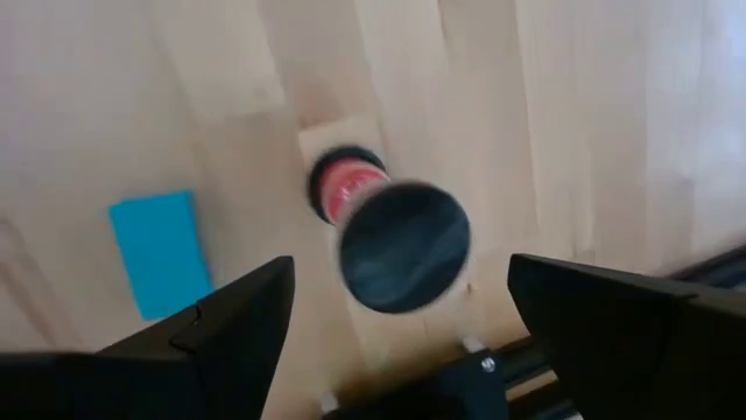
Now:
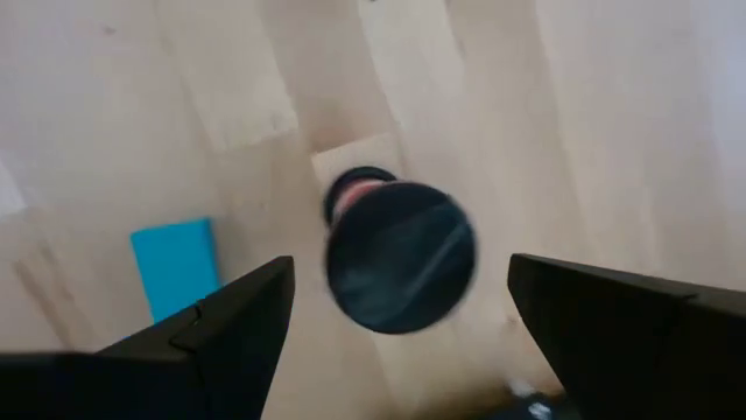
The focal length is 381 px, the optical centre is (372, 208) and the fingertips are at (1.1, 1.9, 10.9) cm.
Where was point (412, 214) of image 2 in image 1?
[420, 211]
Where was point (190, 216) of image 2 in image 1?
[171, 188]
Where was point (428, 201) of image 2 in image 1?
[434, 200]
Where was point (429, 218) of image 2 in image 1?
[434, 215]
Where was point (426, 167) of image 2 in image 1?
[404, 147]
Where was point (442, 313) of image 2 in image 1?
[436, 295]
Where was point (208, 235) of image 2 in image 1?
[191, 208]
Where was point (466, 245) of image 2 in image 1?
[463, 239]
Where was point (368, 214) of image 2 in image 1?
[381, 210]
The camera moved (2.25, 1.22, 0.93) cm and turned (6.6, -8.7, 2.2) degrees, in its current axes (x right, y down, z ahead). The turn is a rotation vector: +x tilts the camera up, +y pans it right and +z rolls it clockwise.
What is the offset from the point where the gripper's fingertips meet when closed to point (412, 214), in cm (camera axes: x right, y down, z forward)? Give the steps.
Same point in image 1: (420, 211)
Lens distortion: small
Corrected for the turn = (420, 211) rotated by (-6.6, 8.7, -2.2) degrees = (482, 253)
Disparity in x = 482 - 412 = 70 px
Pixels from centre = 482 - 372 = 110 px
Depth = (focal length * move right - pixels from centre * move ahead) / disparity = (381 * 2.25 - 110 * 0.93) / 70 = (857.25 - 102.3) / 70 = 754.95 / 70 = 10.8 cm
Right of the camera = (x - centre x) * depth / focal length = (412 - 372) * 10.8 / 381 = 1.1 cm
Down from the camera = (y - centre y) * depth / focal length = (214 - 208) * 10.8 / 381 = 0.2 cm
From the fingertips = (right, down, depth) - fingertips = (1.1, 0.2, 10.8) - (1.1, 1.9, 10.9) = (0.0, -1.7, -0.1) cm
Between the fingers? maybe
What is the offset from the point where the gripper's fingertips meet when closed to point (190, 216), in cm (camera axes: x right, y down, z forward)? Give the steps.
Same point in image 1: (171, 188)
Lens distortion: small
Corrected for the turn = (171, 188) rotated by (-6.6, 8.7, -2.2) degrees = (240, 238)
Disparity in x = 240 - 190 = 50 px
Pixels from centre = 240 - 372 = -132 px
Depth = (focal length * move right - pixels from centre * move ahead) / disparity = (381 * 2.25 - (-132) * 0.93) / 50 = (857.25 - (-122.76)) / 50 = 980.01 / 50 = 19.6 cm
Right of the camera = (x - centre x) * depth / focal length = (190 - 372) * 19.6 / 381 = -9.4 cm
Down from the camera = (y - centre y) * depth / focal length = (216 - 208) * 19.6 / 381 = 0.4 cm
From the fingertips = (right, down, depth) - fingertips = (-9.4, 0.4, 19.6) - (1.1, 1.9, 10.9) = (-10.5, -1.5, 8.7) cm
Between the fingers? no
